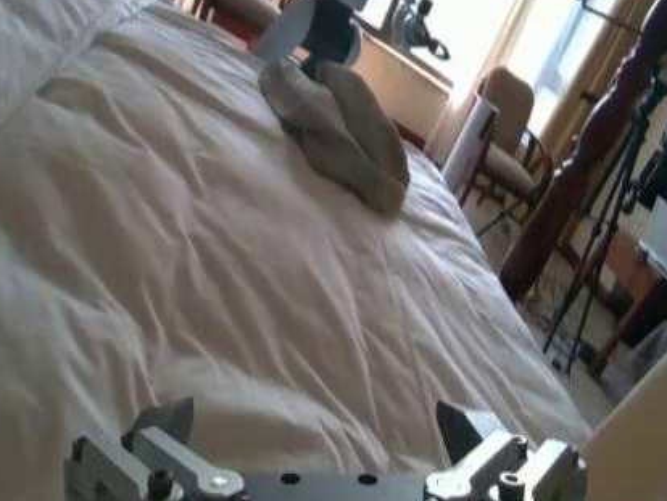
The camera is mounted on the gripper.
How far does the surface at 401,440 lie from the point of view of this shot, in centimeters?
Approx. 68.0 centimeters
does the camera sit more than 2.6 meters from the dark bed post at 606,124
No
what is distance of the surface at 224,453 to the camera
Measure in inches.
Approx. 20.2 inches
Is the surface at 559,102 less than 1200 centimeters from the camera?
Yes
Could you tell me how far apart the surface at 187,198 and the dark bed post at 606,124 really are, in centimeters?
Approx. 121.2 centimeters
